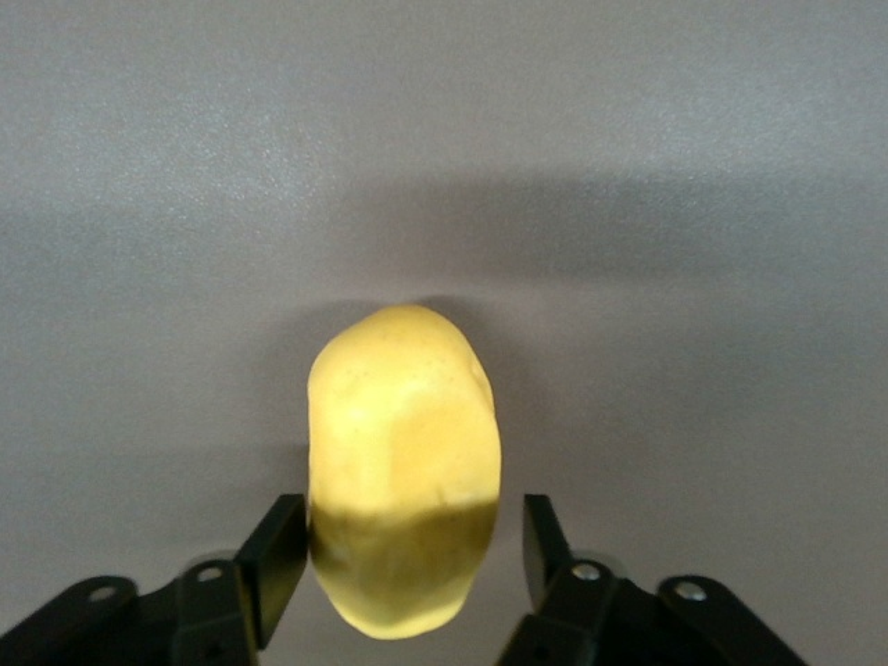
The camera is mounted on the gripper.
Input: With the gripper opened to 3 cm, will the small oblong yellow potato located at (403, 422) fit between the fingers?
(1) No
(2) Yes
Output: (1)
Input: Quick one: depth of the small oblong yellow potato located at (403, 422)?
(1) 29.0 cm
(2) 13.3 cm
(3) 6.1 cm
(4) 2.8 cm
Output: (2)
